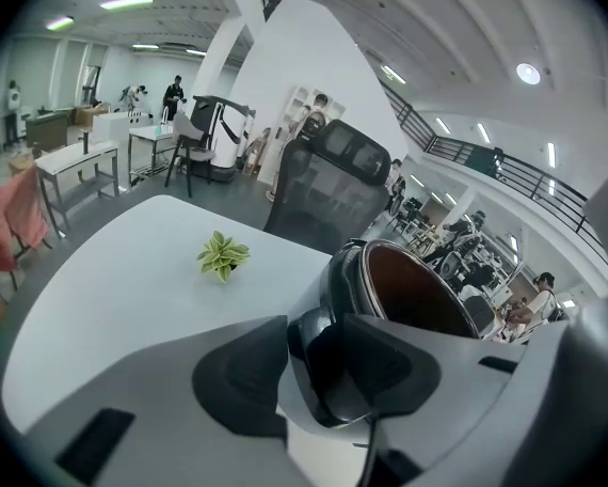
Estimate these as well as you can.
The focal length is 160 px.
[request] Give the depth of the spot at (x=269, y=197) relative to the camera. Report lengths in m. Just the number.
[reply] 2.50
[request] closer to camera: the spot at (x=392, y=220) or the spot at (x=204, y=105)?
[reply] spot at (x=204, y=105)
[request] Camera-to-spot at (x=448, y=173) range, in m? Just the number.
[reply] 3.49
